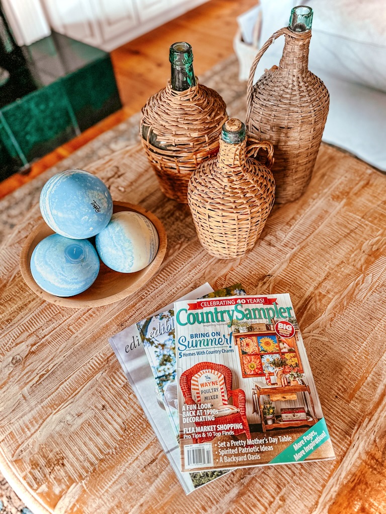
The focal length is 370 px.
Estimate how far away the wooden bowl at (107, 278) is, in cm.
73.0
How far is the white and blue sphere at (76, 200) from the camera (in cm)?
67.5
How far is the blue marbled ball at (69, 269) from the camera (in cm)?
67.4
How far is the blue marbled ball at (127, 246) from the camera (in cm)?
70.8
